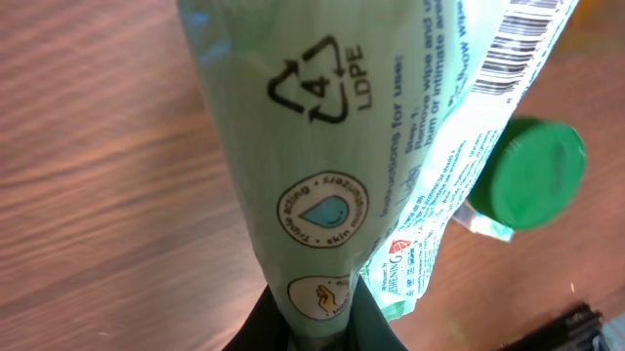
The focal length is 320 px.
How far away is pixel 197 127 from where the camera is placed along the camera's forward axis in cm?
20.1

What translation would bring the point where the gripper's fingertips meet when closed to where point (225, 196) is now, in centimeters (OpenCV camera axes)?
(-6.0, -2.0, 12.5)

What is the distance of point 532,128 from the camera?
16.8cm

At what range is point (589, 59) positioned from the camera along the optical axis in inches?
10.54

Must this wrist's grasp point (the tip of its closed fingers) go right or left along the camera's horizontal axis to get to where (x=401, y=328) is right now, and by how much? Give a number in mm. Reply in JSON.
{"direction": "right", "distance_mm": 88}

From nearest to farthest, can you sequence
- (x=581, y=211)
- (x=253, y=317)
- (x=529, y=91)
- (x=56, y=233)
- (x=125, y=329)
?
1. (x=253, y=317)
2. (x=56, y=233)
3. (x=125, y=329)
4. (x=529, y=91)
5. (x=581, y=211)

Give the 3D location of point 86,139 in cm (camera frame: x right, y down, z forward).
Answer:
(-13.5, -2.2, 18.6)

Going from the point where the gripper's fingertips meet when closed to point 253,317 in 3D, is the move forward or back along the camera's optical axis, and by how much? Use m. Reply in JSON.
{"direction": "back", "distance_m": 0.029}

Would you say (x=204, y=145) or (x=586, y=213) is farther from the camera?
(x=586, y=213)

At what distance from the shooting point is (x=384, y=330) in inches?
2.42

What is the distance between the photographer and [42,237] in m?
0.196

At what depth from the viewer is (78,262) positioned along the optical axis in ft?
0.681

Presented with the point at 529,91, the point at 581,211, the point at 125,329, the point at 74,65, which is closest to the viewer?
the point at 74,65

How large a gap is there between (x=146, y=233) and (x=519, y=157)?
0.765ft

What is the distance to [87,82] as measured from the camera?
0.178 m

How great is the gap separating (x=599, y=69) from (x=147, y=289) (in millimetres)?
409

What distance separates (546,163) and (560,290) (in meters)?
0.277

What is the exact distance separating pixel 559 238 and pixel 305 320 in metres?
0.373

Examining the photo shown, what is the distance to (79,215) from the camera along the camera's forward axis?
0.199m

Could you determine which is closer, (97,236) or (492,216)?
(492,216)

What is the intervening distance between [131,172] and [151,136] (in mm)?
27

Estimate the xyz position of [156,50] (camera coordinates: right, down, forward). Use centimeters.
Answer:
(-9.1, -7.3, 18.2)

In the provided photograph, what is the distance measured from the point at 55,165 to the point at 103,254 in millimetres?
65

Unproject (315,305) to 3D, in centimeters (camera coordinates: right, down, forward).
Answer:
(0.0, 2.7, 6.5)

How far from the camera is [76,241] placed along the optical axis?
7.99 inches

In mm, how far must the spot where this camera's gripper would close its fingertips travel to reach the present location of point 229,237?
149
